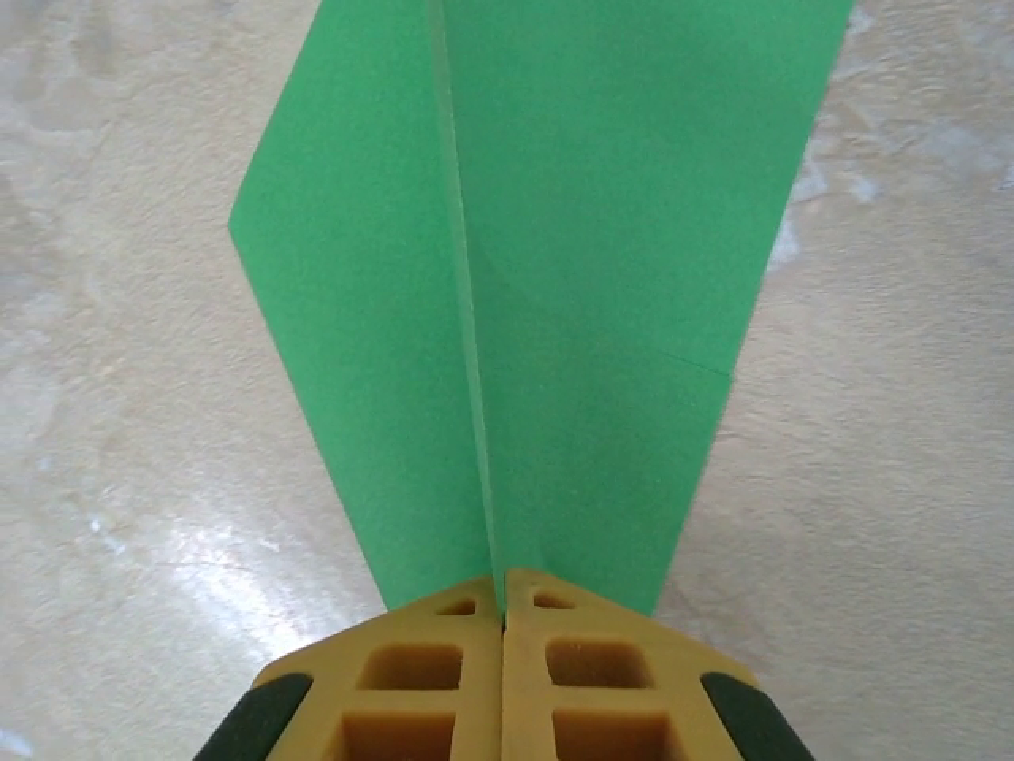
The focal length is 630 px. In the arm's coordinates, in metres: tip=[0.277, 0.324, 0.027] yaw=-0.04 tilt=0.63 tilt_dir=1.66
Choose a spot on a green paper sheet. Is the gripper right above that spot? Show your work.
Green paper sheet: at (509, 210)
Where the gripper would land: (515, 586)
Gap right in the picture ≈ -0.002 m
Gap up in the picture ≈ 0.067 m
Picture right, in the arm's axes = (cos(yaw), sin(yaw)) = (cos(-0.04), sin(-0.04)) = (0.999, -0.040)
Picture up, in the arm's axes = (-sin(yaw), cos(yaw)) = (0.040, 0.999)
Move = gap right · picture right + gap up · picture up = -0.002 · (0.999, -0.040) + 0.067 · (0.040, 0.999) = (0.001, 0.067) m
Goal = tip + move = (0.277, 0.324) + (0.001, 0.067) = (0.278, 0.391) m
Length of the move = √(0.001² + 0.067²) = 0.067 m
Lined up (within 0.02 m)? 0.067 ≥ 0.02, so no
